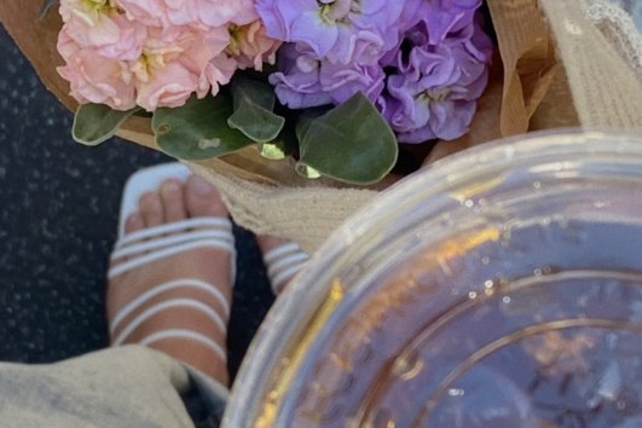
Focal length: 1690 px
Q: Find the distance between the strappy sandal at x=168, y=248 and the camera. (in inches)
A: Depth: 49.8 inches.
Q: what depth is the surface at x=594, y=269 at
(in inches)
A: Estimated at 28.9 inches.
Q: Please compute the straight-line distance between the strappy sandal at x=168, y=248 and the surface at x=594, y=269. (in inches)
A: 22.4 inches
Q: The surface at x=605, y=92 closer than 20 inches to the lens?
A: No
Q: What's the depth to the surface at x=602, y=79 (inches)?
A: Looks like 30.0 inches.
